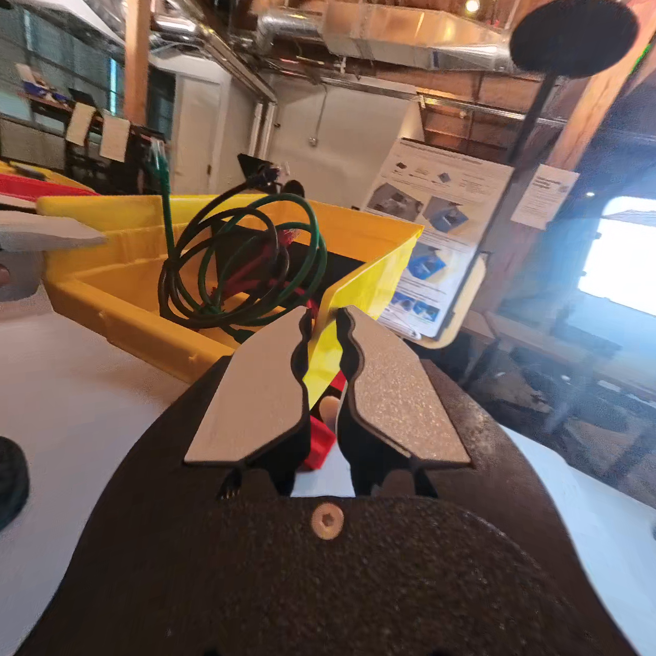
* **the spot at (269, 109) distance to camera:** 4.666 m.
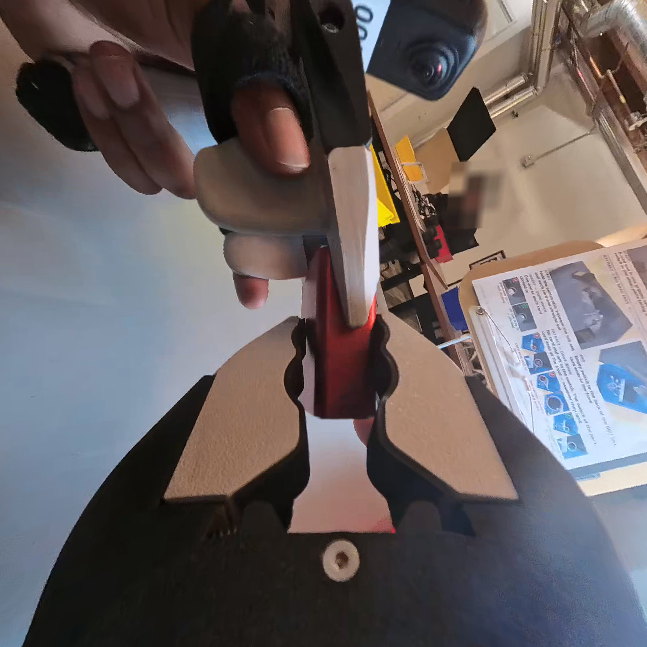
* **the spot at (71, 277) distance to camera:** 0.159 m.
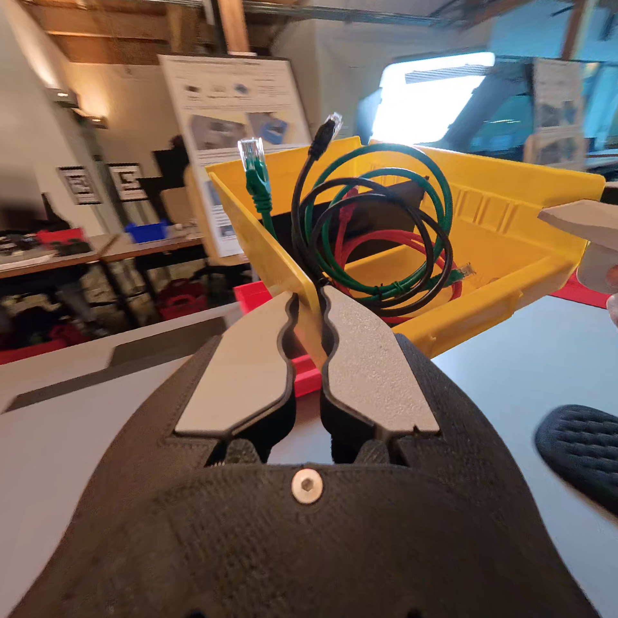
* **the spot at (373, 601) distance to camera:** 0.038 m.
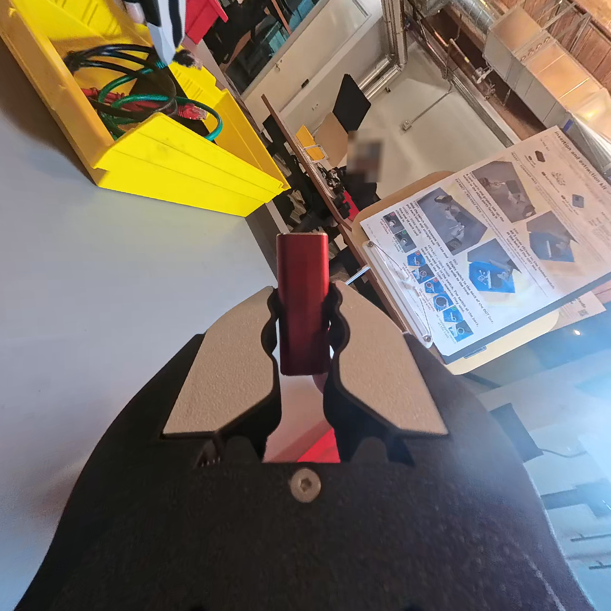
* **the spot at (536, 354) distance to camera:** 3.405 m.
